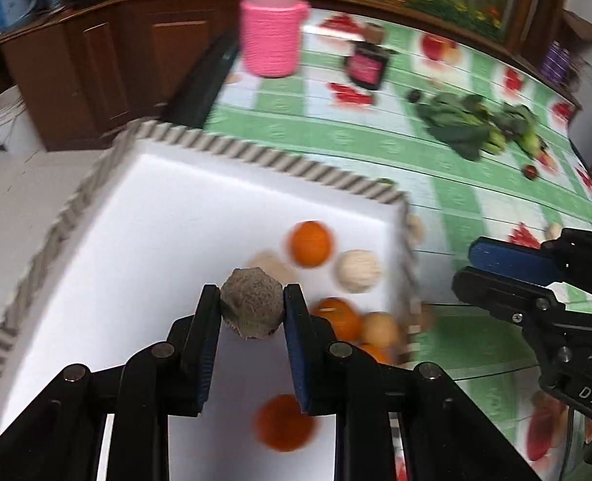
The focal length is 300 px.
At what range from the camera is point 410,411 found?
0.07 meters

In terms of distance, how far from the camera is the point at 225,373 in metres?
0.16

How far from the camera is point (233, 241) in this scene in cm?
20.3

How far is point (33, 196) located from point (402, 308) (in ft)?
5.17

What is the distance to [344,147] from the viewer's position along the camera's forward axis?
29.2cm

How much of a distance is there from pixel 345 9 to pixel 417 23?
1.024ft

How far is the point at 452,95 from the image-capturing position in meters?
0.37

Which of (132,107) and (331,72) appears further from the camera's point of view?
(132,107)

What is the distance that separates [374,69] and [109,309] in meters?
0.40

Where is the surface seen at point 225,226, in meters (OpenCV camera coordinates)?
(-0.050, -0.010, 0.208)

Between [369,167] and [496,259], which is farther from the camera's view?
[369,167]

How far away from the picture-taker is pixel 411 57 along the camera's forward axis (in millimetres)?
441

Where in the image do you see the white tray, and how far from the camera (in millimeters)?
(167, 208), 204 millimeters

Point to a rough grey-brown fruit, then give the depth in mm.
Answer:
(251, 302), 110 mm

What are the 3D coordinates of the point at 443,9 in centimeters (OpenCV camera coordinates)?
(70.7, -97.3, 90.0)

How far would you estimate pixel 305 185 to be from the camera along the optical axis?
0.23 m

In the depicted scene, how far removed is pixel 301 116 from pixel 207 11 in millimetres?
984

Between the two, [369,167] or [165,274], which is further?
[369,167]

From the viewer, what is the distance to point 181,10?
0.84 meters
